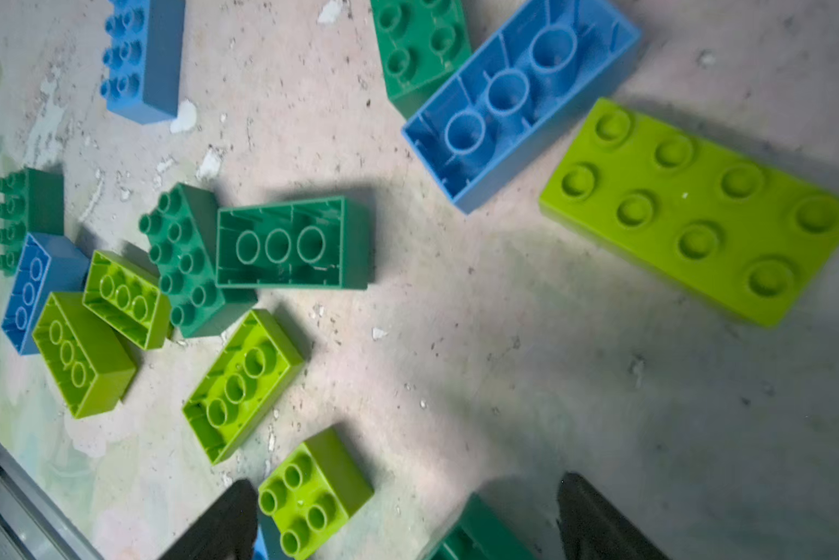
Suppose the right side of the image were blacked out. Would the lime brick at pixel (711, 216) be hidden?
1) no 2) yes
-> 2)
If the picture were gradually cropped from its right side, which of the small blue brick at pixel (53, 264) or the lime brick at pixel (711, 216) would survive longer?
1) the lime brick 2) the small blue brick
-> 2)
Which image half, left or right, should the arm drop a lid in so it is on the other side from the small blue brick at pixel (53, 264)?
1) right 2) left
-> 1)
